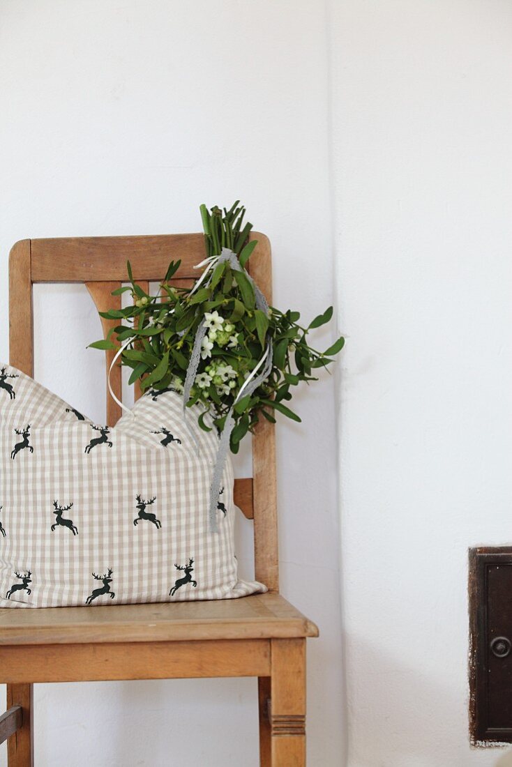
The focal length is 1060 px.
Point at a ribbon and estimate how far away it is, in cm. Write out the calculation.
Pixel: (194, 365)
Edge pixels: (211, 530), (224, 247)
Apparent size = sqrt((224 - 211)**2 + (530 - 247)**2) = 283 px
Real size ~ 39.6 cm
Distance = focal length * real size / apparent size = 1060 * 39.6 / 283 = 148.3 cm
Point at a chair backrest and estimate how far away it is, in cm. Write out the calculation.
Pixel: (101, 284)
Edge pixels: (64, 238), (276, 588)
Apparent size = sqrt((276 - 64)**2 + (588 - 238)**2) = 409 px
Real size ~ 61.6 cm
Distance = focal length * real size / apparent size = 1060 * 61.6 / 409 = 159.6 cm
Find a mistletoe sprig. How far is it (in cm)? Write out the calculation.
Pixel: (223, 337)
Edge pixels: (129, 277), (297, 385)
Apparent size = sqrt((297 - 129)**2 + (385 - 277)**2) = 200 px
Real size ~ 28.4 cm
Distance = focal length * real size / apparent size = 1060 * 28.4 / 200 = 150.5 cm
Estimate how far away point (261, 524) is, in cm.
156.2
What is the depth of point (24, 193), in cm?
170.4
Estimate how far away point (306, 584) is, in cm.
168.9
